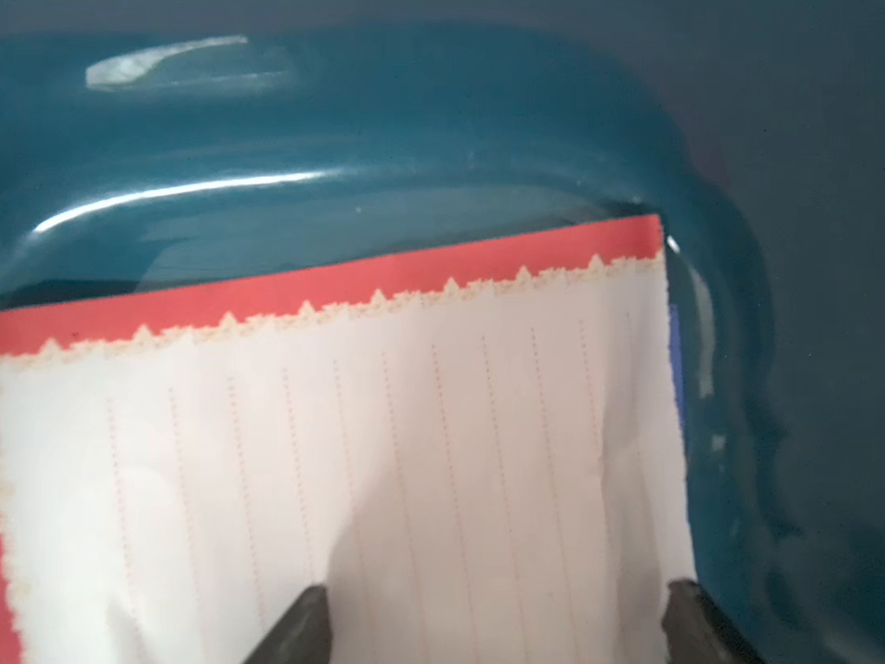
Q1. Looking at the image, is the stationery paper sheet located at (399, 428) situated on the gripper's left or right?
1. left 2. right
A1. 1

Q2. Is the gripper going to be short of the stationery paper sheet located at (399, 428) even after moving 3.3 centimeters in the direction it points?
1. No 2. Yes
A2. 1

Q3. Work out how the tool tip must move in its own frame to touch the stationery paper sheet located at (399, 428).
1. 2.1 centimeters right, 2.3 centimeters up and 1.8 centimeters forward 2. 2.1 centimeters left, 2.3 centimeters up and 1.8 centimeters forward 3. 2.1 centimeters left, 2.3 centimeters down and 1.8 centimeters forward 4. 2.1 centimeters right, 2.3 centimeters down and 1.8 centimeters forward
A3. 2

